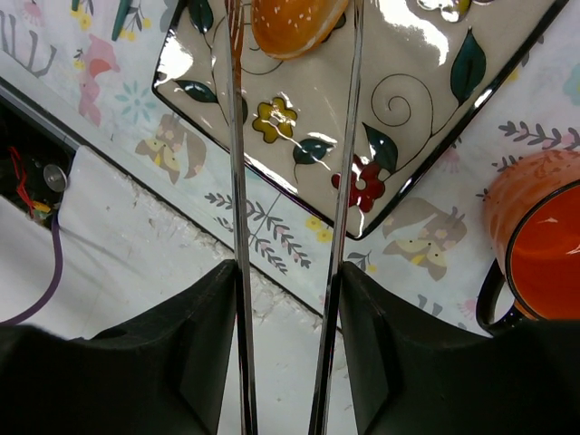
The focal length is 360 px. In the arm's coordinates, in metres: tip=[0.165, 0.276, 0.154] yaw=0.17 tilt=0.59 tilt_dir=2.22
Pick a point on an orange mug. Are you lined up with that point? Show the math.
Orange mug: at (535, 246)
Going straight down, the gripper lands at: (342, 187)
Offset right in the image ≈ 0.135 m
Offset up in the image ≈ -0.034 m
Image right, in the arm's axes = (cos(yaw), sin(yaw)) = (cos(0.17), sin(0.17)) = (0.986, 0.169)
Image up, in the arm's axes = (-sin(yaw), cos(yaw)) = (-0.169, 0.986)
Move = offset right × image right + offset up × image up = 0.135 × (0.986, 0.169) + (-0.034) × (-0.169, 0.986) = (0.139, -0.011) m
New position = tip + move = (0.165, 0.276) + (0.139, -0.011) = (0.304, 0.265) m
Length of the move = √(0.139² + (-0.011)²) = 0.139 m
Lined up (within 0.02 m)? 0.139 ≥ 0.02, so no
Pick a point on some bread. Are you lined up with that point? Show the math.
Bread: at (294, 22)
Going straight down, the gripper lands at: (342, 187)
Offset right in the image ≈ -0.030 m
Offset up in the image ≈ 0.110 m
Image right, in the arm's axes = (cos(yaw), sin(yaw)) = (cos(0.17), sin(0.17)) = (0.986, 0.169)
Image up, in the arm's axes = (-sin(yaw), cos(yaw)) = (-0.169, 0.986)
Move = offset right × image right + offset up × image up = -0.030 × (0.986, 0.169) + 0.110 × (-0.169, 0.986) = (-0.048, 0.103) m
New position = tip + move = (0.165, 0.276) + (-0.048, 0.103) = (0.117, 0.379) m
Length of the move = √((-0.048)² + 0.103²) = 0.114 m
Lined up (within 0.02 m)? 0.114 ≥ 0.02, so no
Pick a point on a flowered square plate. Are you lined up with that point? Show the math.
Flowered square plate: at (408, 82)
Going straight down, the gripper lands at: (342, 187)
Offset right in the image ≈ 0.040 m
Offset up in the image ≈ 0.074 m
Image right, in the arm's axes = (cos(yaw), sin(yaw)) = (cos(0.17), sin(0.17)) = (0.986, 0.169)
Image up, in the arm's axes = (-sin(yaw), cos(yaw)) = (-0.169, 0.986)
Move = offset right × image right + offset up × image up = 0.040 × (0.986, 0.169) + 0.074 × (-0.169, 0.986) = (0.027, 0.080) m
New position = tip + move = (0.165, 0.276) + (0.027, 0.080) = (0.192, 0.356) m
Length of the move = √(0.027² + 0.080²) = 0.084 m
Lined up (within 0.02 m)? 0.084 ≥ 0.02, so no
